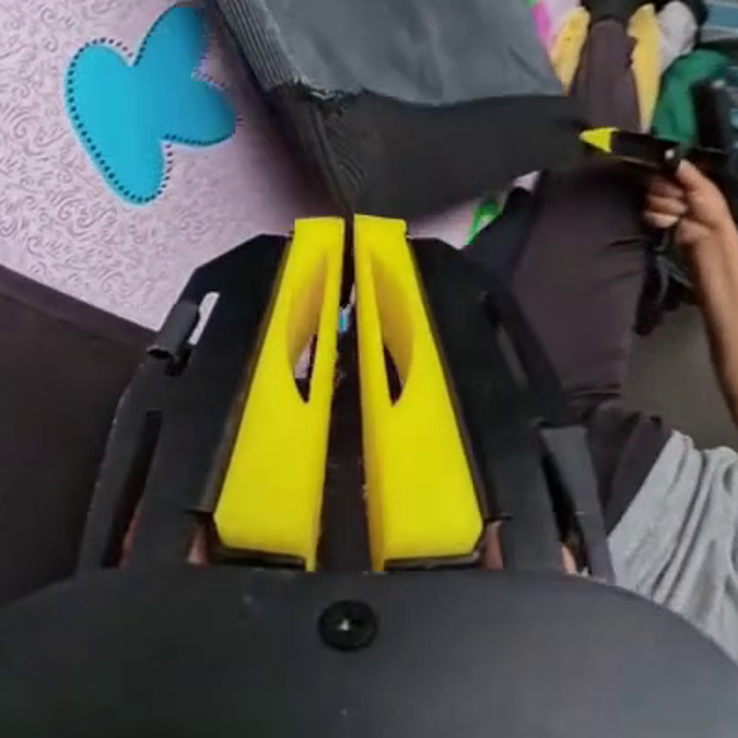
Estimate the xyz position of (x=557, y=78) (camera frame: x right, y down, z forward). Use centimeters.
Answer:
(23.5, -33.3, 53.7)

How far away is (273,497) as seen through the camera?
72 millimetres

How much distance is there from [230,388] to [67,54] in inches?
6.53

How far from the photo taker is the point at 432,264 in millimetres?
105

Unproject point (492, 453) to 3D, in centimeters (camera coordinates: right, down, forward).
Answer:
(1.8, 1.3, 7.8)

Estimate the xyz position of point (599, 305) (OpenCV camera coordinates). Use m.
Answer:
(0.235, -0.056, 0.504)

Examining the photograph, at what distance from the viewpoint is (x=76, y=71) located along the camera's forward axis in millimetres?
158

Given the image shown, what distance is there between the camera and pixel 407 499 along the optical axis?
2.89 inches

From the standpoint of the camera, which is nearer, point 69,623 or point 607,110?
point 69,623

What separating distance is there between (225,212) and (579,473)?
0.704 ft

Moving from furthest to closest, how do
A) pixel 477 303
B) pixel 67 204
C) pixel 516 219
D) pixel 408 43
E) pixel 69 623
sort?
1. pixel 516 219
2. pixel 408 43
3. pixel 67 204
4. pixel 477 303
5. pixel 69 623

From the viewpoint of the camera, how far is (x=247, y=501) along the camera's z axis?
0.234 ft

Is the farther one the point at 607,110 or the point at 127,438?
the point at 607,110

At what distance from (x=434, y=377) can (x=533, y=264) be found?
1.414 ft

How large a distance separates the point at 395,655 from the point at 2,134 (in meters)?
0.194

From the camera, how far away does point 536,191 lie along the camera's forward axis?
55.8cm

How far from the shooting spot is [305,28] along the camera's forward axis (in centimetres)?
23.2

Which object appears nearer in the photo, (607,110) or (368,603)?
(368,603)

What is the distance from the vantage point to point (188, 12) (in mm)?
188

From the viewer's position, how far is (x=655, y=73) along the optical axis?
765 mm

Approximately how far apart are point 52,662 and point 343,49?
1.003 feet

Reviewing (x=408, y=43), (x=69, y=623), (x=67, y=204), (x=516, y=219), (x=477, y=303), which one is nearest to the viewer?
(x=69, y=623)

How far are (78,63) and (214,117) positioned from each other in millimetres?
74
